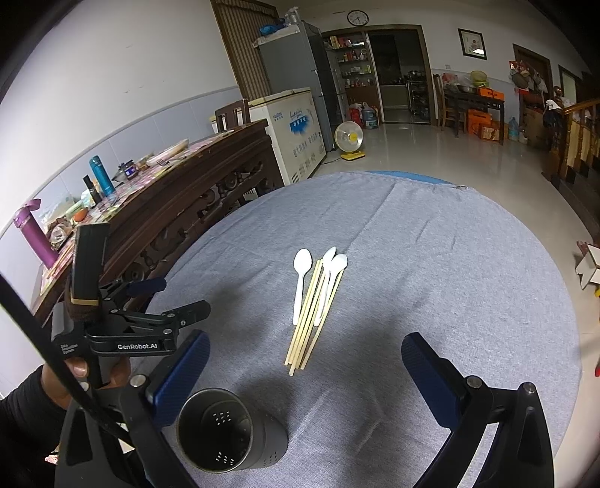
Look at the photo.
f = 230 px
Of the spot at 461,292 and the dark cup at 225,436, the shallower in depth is the dark cup at 225,436.
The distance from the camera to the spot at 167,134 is 1274 mm.
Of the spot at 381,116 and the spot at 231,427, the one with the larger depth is the spot at 381,116.
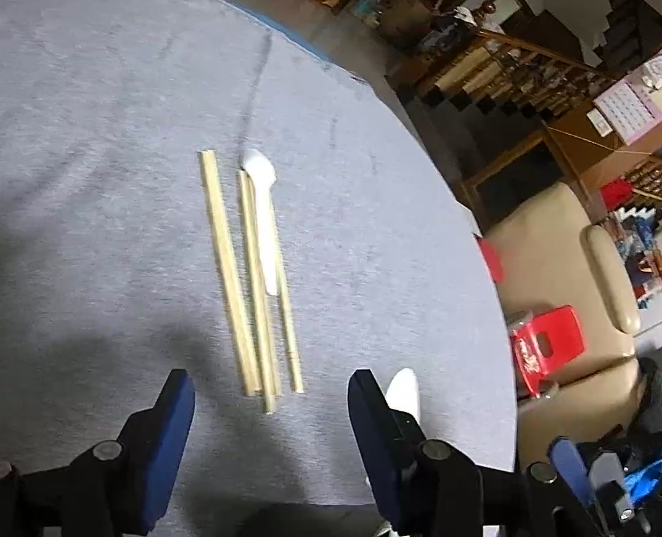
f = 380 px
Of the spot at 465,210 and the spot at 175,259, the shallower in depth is the spot at 175,259.
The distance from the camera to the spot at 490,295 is 564 mm.
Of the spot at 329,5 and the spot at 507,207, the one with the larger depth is the spot at 329,5.
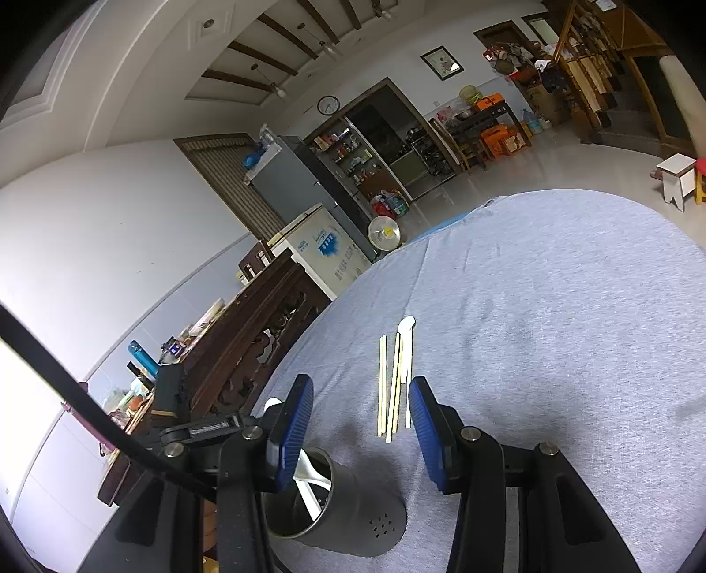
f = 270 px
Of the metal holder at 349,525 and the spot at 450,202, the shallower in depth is the metal holder at 349,525.
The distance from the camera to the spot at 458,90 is 2986 mm.
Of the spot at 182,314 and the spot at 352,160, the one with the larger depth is the spot at 352,160.
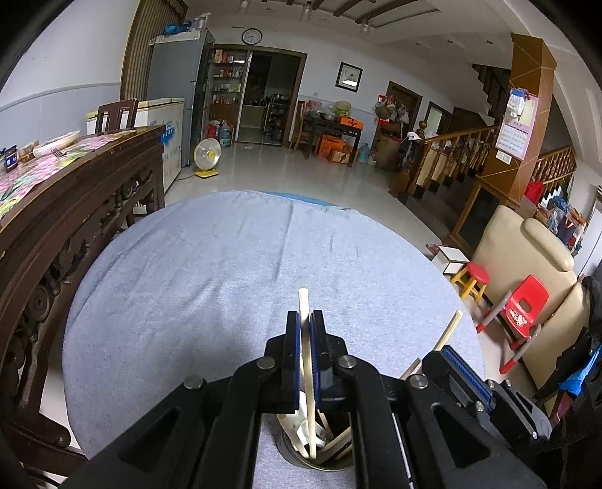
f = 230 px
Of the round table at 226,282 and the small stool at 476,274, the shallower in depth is the round table.
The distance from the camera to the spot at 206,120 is 2961 mm.
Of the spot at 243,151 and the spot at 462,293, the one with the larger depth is the spot at 243,151.
